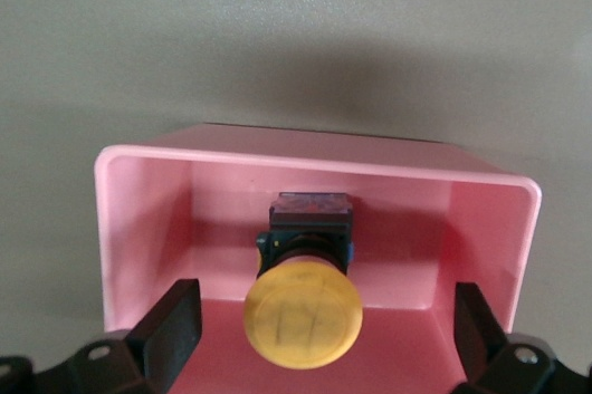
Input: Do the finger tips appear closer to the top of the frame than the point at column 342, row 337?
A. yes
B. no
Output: A. yes
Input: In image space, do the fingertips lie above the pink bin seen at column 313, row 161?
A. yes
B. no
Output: B. no
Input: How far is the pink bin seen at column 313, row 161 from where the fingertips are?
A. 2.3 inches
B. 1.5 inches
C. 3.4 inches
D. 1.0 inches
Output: A. 2.3 inches
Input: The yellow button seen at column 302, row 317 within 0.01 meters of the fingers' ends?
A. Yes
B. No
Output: B. No
